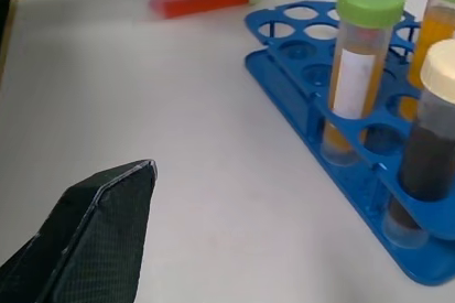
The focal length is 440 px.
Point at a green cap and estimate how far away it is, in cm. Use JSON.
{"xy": [369, 2], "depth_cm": 21.7}
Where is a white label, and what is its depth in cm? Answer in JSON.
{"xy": [355, 66], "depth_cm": 23.9}
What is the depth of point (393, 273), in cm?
23.7
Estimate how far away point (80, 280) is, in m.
0.063
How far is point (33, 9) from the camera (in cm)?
46.5
